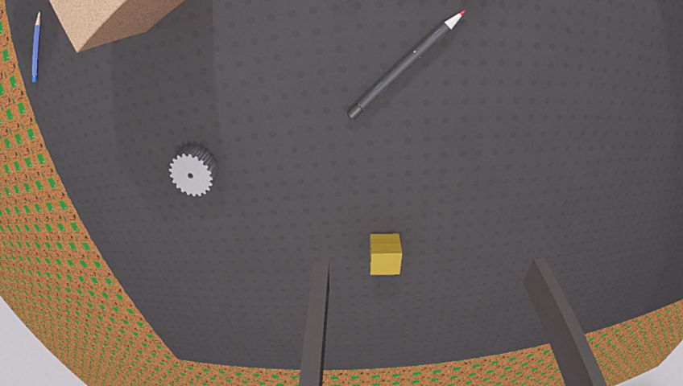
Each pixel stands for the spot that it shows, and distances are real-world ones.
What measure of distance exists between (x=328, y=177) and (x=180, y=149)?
16.0cm

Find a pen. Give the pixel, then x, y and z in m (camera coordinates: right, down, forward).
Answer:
(403,66), at (0.052, -0.107, 0.264)

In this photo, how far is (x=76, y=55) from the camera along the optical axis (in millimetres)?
260

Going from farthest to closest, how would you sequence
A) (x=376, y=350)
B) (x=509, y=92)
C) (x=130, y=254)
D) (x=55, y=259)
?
(x=55, y=259)
(x=376, y=350)
(x=130, y=254)
(x=509, y=92)

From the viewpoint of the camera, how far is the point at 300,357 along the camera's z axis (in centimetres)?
53.1

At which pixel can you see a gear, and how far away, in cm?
[194,170], 31.1 cm

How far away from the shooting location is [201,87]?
286mm

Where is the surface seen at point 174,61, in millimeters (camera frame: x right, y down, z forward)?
(-158, -125, 272)

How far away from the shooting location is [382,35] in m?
0.259

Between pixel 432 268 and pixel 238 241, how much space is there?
24.2 cm

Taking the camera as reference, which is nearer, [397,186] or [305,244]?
[397,186]

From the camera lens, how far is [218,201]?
0.356 metres

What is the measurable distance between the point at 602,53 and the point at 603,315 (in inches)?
20.06

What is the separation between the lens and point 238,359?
0.553m

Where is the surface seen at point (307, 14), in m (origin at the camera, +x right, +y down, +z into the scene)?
(-0.029, -0.149, 0.251)

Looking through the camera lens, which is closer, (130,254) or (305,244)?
(305,244)

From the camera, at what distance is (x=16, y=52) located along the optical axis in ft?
0.815

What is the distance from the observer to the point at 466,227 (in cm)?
36.5

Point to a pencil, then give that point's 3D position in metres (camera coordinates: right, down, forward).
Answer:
[36, 49], at (-0.354, -0.167, 0.246)

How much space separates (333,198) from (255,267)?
0.149 m

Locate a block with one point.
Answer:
(385,254)
